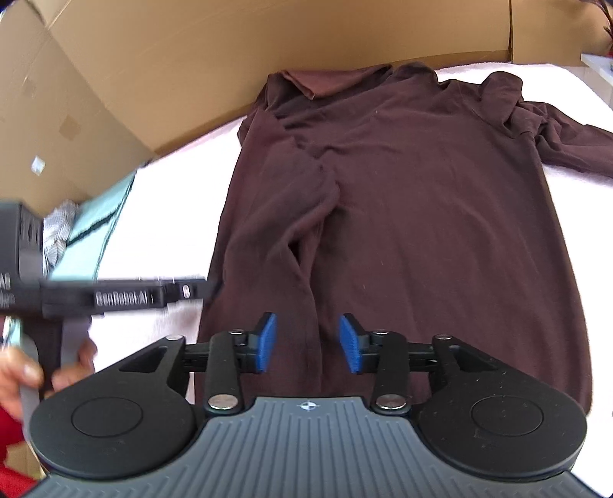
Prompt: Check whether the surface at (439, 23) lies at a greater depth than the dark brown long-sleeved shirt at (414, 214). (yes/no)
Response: yes

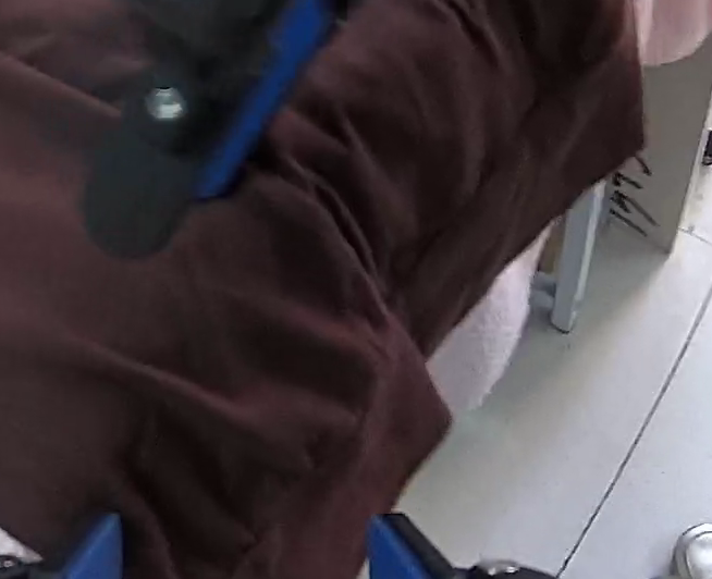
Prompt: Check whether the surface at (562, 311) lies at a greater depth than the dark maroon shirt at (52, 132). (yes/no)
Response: yes

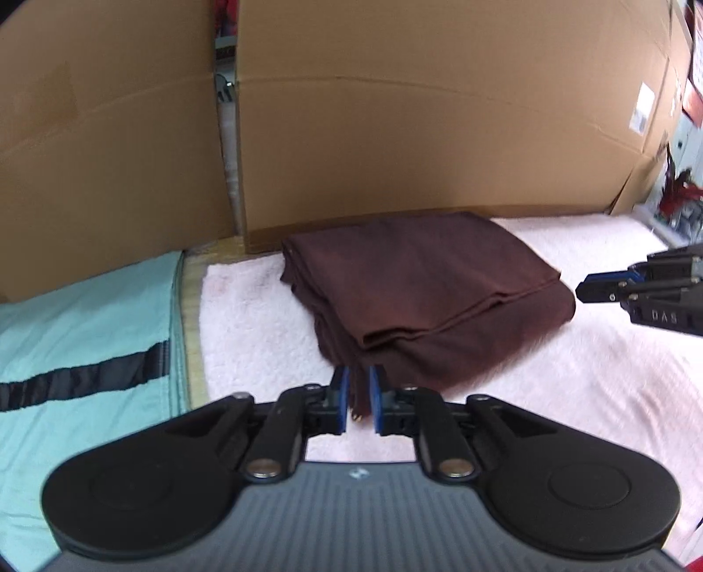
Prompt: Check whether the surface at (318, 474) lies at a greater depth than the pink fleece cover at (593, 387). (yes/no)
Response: no

